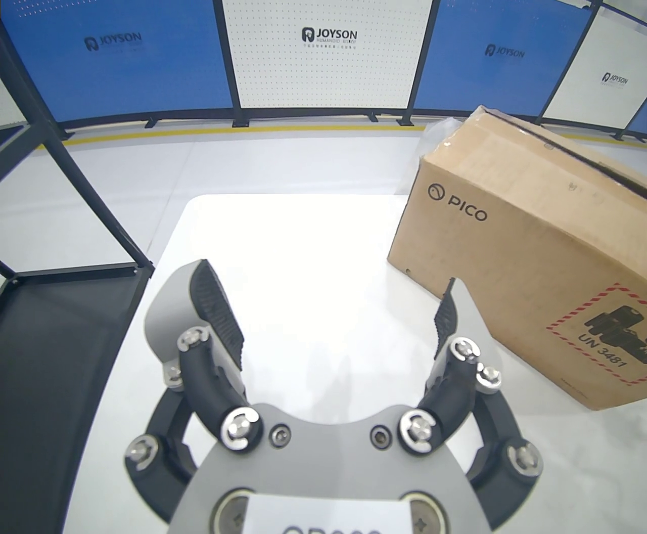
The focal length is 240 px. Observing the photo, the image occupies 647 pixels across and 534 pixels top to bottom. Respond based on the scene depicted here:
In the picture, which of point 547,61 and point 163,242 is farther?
point 547,61

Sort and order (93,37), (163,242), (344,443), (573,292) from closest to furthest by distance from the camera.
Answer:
(344,443), (573,292), (163,242), (93,37)

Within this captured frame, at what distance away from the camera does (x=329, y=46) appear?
168.9cm

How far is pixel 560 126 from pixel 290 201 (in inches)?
134.94

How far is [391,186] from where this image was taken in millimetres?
1569

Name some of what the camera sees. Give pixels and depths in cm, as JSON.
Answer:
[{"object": "table", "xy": [304, 243], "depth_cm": 37.9}]

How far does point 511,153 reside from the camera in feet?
0.797

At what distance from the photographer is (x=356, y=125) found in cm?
208.4

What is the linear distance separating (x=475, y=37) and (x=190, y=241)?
2.590 metres

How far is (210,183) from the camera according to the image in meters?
1.477

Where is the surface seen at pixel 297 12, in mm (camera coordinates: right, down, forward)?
(-215, -1709, 1509)

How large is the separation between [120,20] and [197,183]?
1.181 metres

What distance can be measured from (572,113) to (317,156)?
2721 mm

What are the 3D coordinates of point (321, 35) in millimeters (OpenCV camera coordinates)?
(-62, -1652, 1634)

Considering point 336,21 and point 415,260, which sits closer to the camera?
point 415,260

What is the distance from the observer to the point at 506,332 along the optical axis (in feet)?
0.911

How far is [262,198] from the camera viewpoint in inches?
17.29

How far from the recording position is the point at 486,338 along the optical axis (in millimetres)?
91
